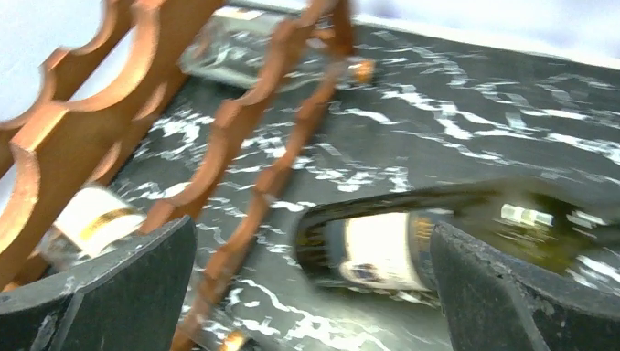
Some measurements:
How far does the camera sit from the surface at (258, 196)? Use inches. 16.1 in
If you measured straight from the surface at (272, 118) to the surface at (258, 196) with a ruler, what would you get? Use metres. 0.127 m
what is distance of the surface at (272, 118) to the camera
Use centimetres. 49.5 cm
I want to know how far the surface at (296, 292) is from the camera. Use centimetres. 38.7 cm
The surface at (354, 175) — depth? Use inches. 17.3 in
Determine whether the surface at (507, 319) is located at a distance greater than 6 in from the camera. no
